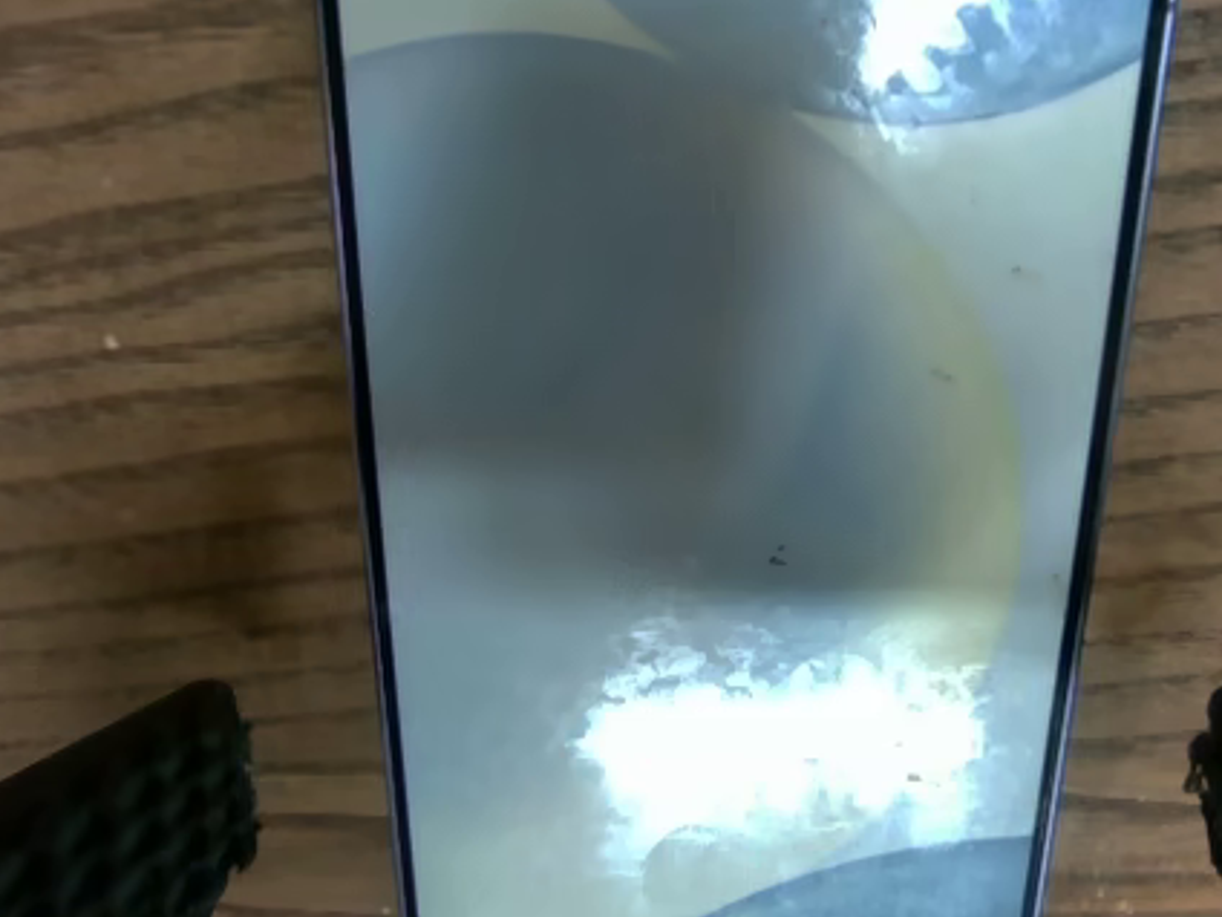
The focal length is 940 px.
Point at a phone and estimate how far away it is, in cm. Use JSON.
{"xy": [745, 122], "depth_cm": 8.4}
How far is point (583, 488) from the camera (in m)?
0.094
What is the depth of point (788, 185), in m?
0.086
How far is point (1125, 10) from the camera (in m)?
0.082
